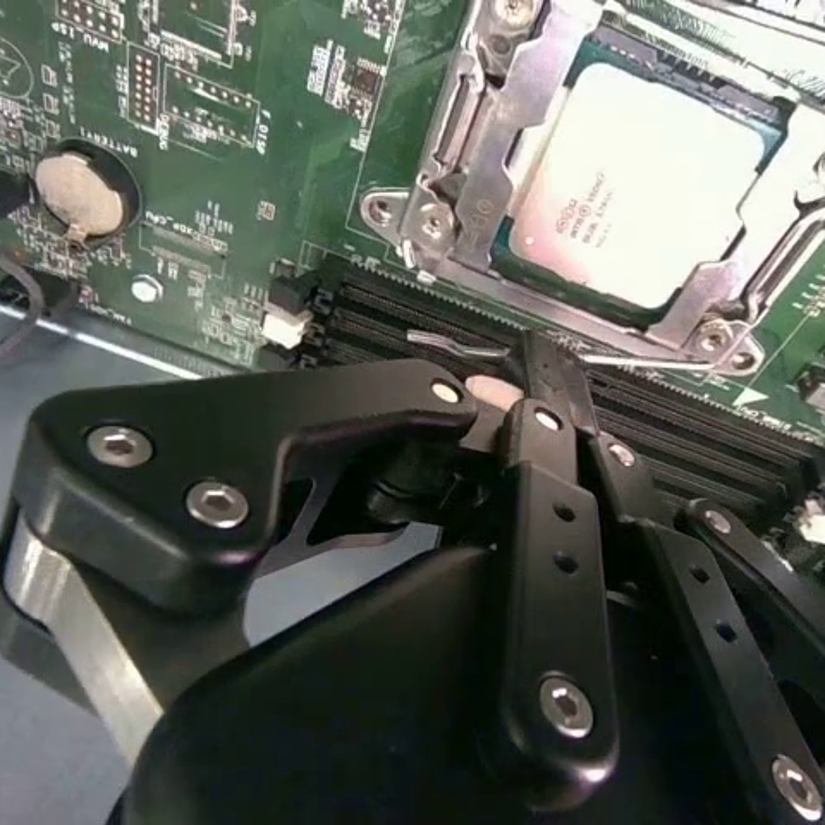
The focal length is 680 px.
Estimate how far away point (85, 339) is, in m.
0.18
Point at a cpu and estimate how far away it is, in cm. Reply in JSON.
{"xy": [652, 183], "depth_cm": 13.6}
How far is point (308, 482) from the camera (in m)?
0.10
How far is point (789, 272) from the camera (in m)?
0.15
